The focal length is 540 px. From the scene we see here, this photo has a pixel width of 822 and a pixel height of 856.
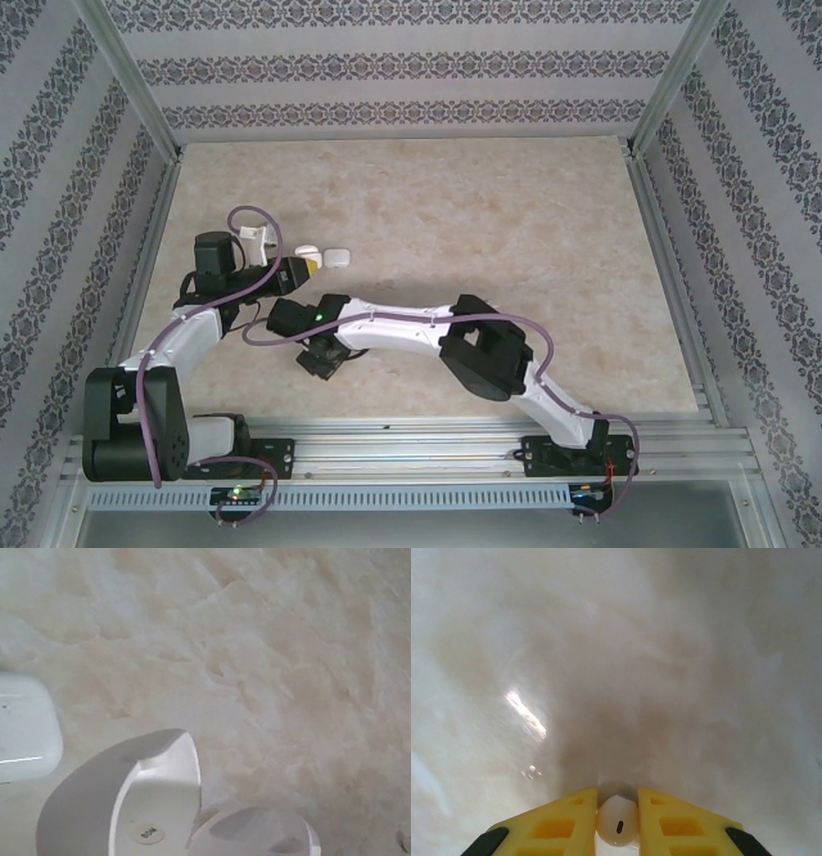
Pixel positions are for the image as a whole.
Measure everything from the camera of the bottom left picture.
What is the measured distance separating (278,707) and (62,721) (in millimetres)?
168

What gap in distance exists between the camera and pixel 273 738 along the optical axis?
35.1 cm

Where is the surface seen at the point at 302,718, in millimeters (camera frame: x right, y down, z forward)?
(69, 12, 384)

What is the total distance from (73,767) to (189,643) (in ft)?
0.404

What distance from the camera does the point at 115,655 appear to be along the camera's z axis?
28.8 cm

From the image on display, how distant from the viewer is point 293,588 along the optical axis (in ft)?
1.495

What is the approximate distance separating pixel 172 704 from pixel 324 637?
206 mm

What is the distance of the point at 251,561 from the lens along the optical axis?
0.426 m

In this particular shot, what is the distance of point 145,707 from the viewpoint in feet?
0.937

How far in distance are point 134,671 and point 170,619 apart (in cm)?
5.3

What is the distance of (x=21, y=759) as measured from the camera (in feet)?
0.673

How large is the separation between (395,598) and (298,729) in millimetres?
320

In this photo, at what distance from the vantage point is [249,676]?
14.27 inches

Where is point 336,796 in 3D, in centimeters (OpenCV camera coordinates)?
(9.3, 6.7, 37.4)

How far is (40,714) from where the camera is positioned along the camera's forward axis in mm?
218

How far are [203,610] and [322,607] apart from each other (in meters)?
0.162

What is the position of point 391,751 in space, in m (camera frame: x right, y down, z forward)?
(0.162, 0.043, 0.461)

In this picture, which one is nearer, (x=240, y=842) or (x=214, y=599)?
(x=240, y=842)

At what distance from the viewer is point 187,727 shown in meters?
0.301
